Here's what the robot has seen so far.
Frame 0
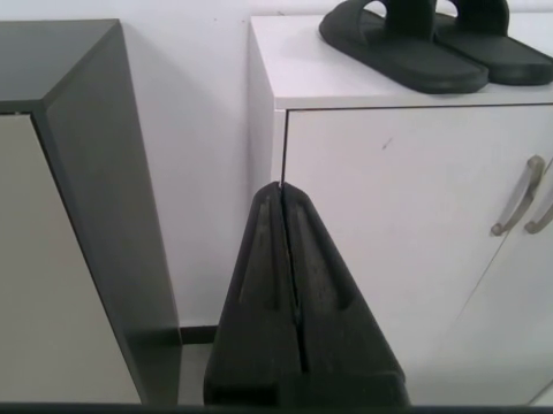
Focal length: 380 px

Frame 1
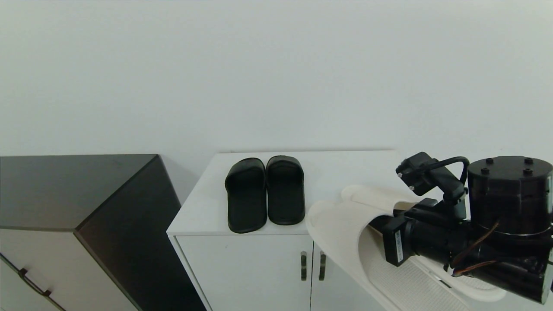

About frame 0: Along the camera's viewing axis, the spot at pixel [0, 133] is 10.3 in out.
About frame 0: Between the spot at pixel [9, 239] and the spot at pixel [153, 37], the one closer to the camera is the spot at pixel [9, 239].
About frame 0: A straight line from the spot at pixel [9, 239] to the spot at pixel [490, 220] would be 17.8 in long.
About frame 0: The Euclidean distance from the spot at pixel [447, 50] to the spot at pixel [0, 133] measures 13.7 in.
